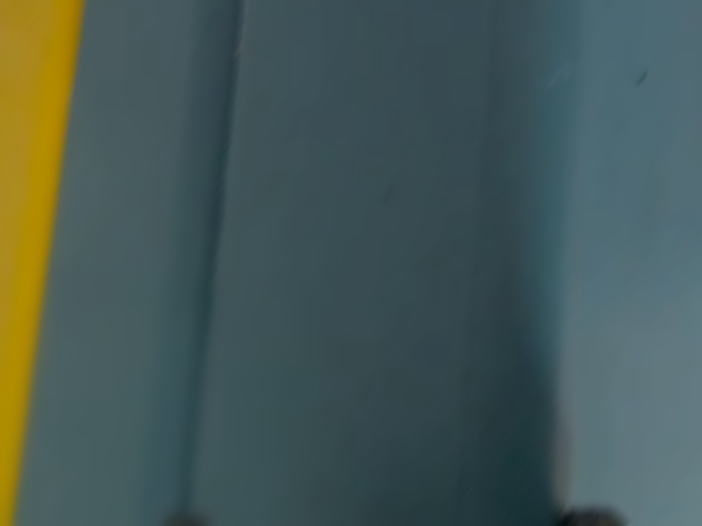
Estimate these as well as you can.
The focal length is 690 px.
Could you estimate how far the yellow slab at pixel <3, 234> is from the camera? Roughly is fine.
0.20 metres
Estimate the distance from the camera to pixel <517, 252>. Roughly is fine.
0.09 metres
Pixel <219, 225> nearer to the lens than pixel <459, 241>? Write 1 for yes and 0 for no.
0
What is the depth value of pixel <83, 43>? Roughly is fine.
0.18 metres
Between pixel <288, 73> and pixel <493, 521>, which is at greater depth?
pixel <288, 73>
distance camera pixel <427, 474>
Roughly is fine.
0.09 metres
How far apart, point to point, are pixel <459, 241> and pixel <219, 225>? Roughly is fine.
0.06 metres
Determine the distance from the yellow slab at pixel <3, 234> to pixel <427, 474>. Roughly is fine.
0.15 metres
